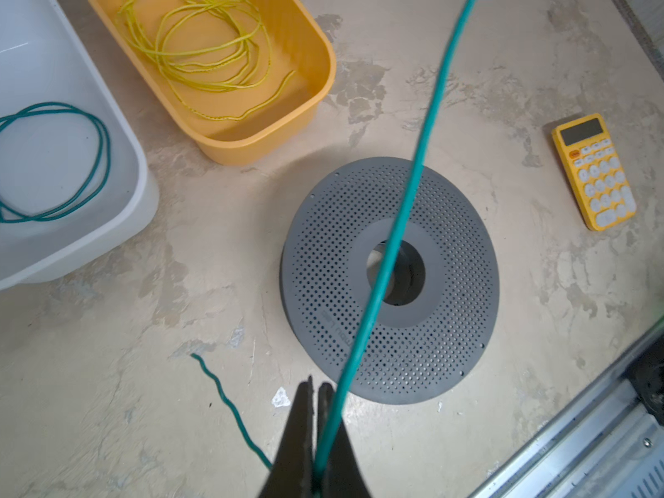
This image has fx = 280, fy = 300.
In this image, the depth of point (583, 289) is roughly thirty-seven centimetres.
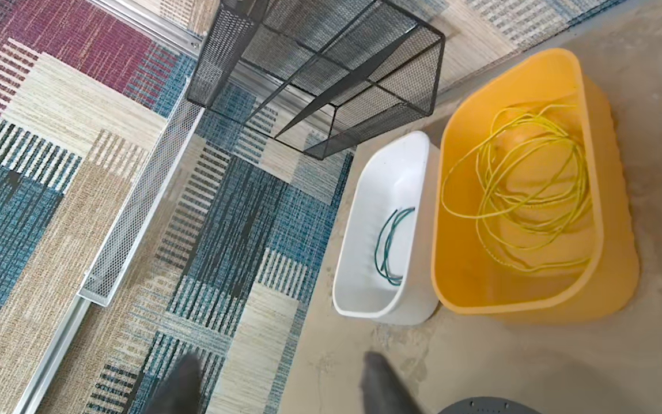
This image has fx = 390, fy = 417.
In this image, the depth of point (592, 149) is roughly thirty-three centimetres.
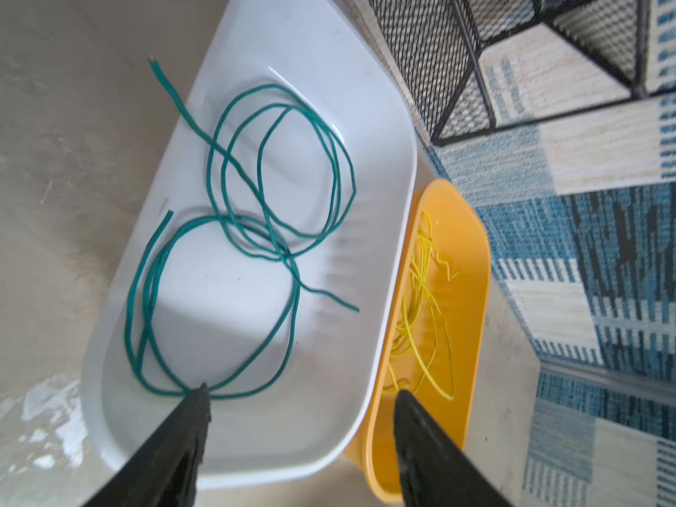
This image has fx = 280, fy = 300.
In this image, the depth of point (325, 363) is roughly twenty-one centimetres.
